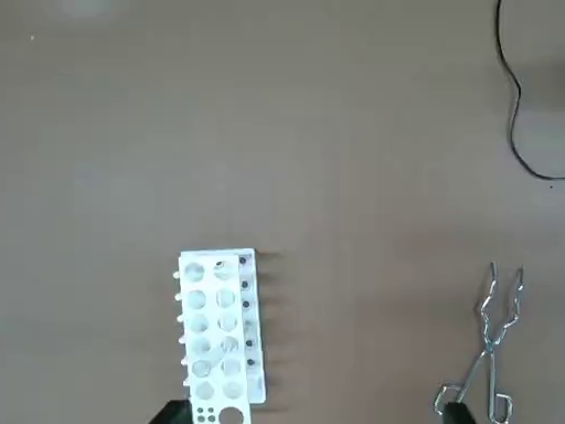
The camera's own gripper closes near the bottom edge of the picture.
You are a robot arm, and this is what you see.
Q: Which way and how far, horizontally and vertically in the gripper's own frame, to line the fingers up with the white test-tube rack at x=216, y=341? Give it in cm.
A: left 14.8 centimetres / down 7.9 centimetres
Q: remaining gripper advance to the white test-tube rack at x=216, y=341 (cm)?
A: 34.0 centimetres
